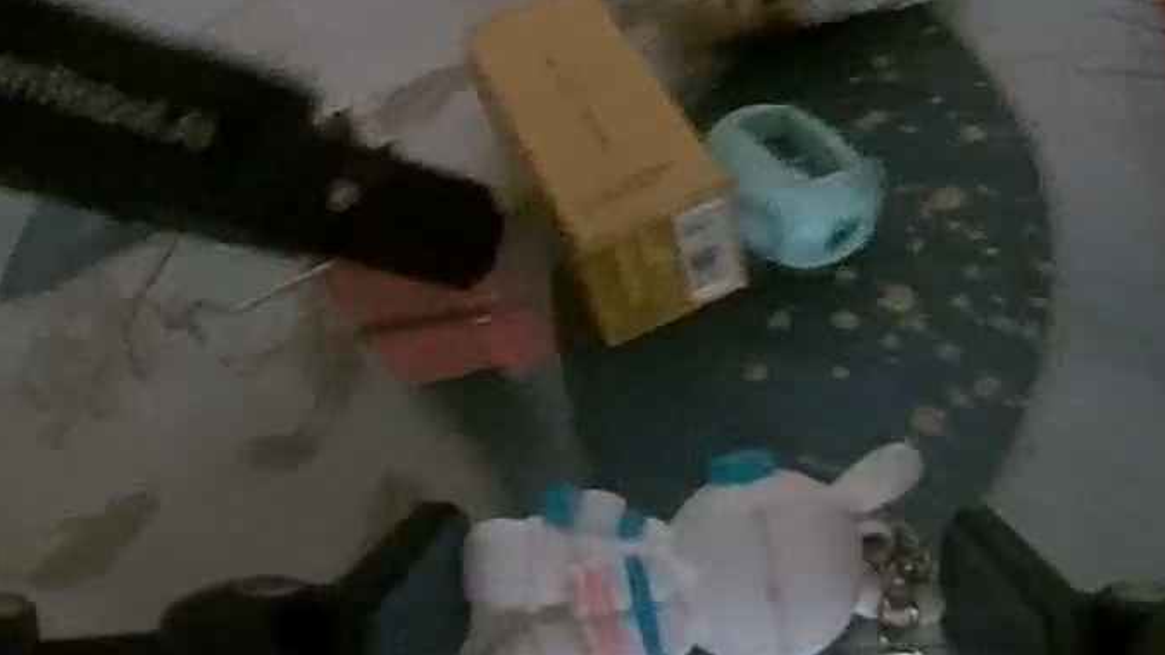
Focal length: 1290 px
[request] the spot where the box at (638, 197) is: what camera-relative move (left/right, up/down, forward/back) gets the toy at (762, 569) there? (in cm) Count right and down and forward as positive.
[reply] -1.8, -4.2, 9.4
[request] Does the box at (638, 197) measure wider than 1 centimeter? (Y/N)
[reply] Y
